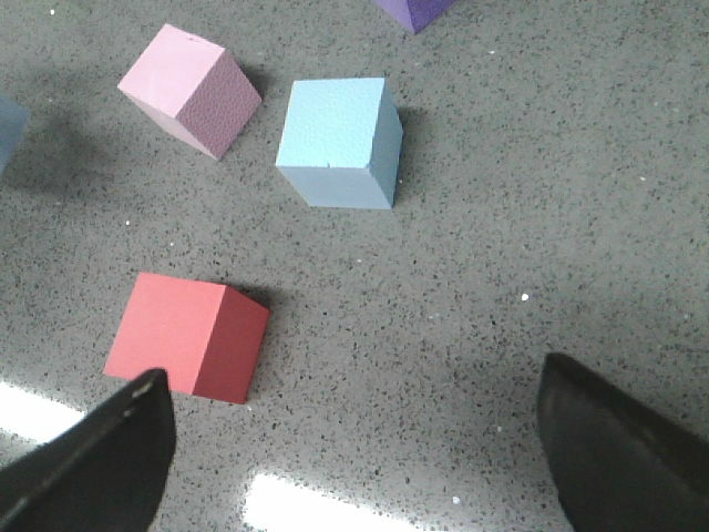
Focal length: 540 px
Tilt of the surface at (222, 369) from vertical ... 1 degree
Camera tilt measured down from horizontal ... 65 degrees
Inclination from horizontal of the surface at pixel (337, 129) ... 1 degree
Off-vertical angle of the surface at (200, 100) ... 0 degrees
